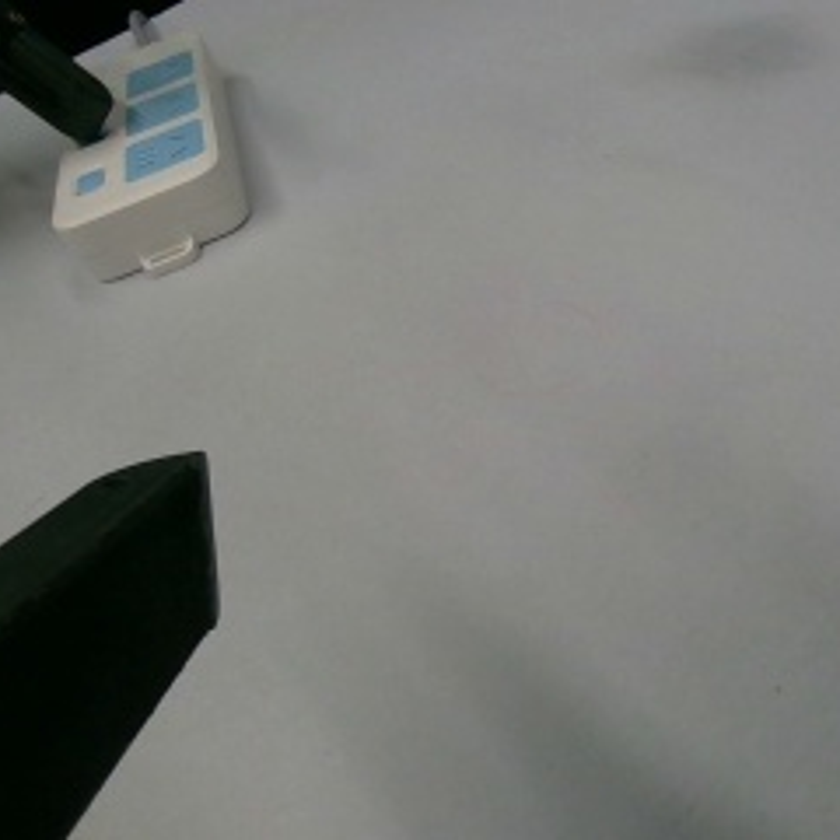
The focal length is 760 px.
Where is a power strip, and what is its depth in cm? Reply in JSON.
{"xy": [152, 197], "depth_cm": 28.6}
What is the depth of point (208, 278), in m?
0.293
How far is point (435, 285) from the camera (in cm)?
25.5
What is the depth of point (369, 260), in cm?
27.3
